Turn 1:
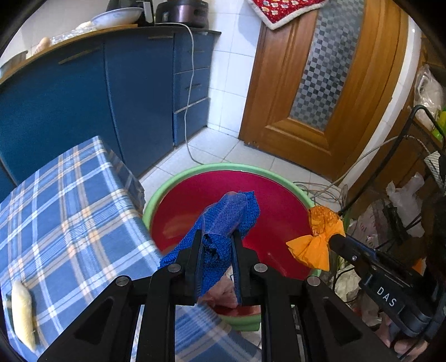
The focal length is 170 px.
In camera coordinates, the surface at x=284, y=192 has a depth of twenty-eight centimetres.
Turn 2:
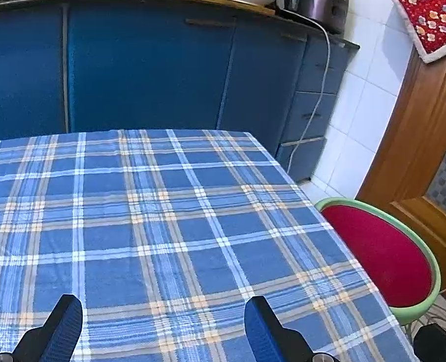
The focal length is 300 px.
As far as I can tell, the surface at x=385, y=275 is fifty-one centimetres from the camera.
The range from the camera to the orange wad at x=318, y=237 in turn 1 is fifteen centimetres.
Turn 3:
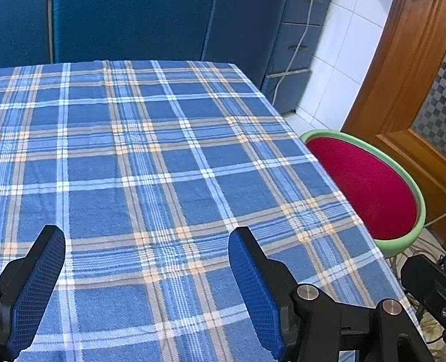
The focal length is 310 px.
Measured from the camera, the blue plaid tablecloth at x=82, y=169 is twenty-nine centimetres away.
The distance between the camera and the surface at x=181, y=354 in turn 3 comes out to nineteen centimetres.
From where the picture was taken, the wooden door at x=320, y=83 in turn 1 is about seventy-one centimetres away.
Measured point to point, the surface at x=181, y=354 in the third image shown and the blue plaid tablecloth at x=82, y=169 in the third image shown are twenty centimetres apart.
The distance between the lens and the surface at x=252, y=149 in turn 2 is fifty-three centimetres.
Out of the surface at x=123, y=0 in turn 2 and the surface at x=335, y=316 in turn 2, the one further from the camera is the surface at x=123, y=0 in turn 2.
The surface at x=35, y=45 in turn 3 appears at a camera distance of fifty-one centimetres.
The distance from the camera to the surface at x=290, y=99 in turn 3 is one hundred fifty centimetres.
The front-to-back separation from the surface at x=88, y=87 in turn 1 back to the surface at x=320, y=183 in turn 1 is seventy-one centimetres.
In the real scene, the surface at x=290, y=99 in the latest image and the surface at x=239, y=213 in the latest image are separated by one hundred thirty-two centimetres, point to point.
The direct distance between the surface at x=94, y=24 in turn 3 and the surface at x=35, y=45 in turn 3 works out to fourteen centimetres.
